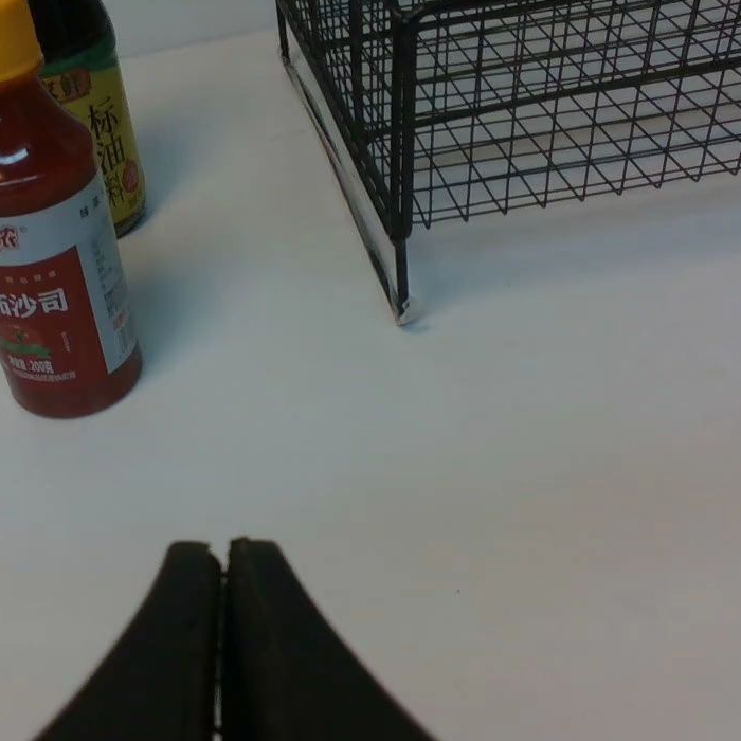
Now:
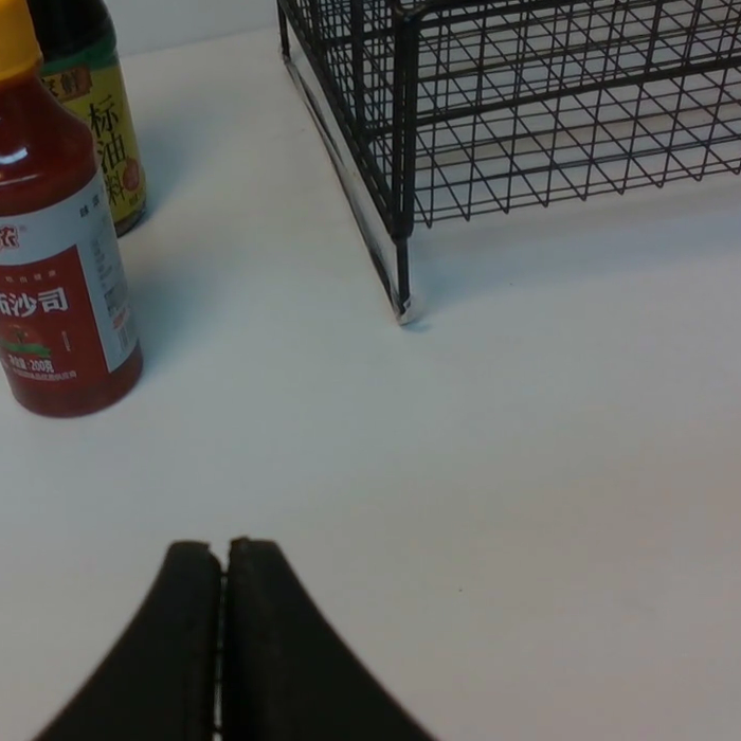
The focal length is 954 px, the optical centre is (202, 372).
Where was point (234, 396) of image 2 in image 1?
[234, 396]
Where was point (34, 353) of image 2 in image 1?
[34, 353]
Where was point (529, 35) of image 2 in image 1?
[527, 38]
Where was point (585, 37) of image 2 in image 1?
[583, 40]
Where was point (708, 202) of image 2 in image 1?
[706, 203]
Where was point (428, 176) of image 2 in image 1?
[426, 177]
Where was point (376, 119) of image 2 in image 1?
[375, 120]
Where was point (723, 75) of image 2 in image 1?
[721, 76]
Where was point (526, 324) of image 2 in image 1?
[525, 324]
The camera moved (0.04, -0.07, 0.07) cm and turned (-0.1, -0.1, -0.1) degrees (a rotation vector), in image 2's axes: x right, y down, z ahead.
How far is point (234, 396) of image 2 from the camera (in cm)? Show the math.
Same point in image 1: (234, 396)
Lens distortion: small
Without the rotation = (234, 396) rotated by (0.1, 0.1, 0.1) degrees = (236, 394)
Disparity in x = 236 - 234 = 2 px, too small to triangulate
Depth by eye ≈ 37.0 cm
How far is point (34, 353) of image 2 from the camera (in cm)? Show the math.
Same point in image 1: (34, 353)
Lens distortion: small
Without the rotation = (34, 353) rotated by (0.1, 0.1, 0.1) degrees = (36, 351)
Disparity in x = 36 - 34 = 2 px, too small to triangulate
Depth by eye ≈ 34.2 cm
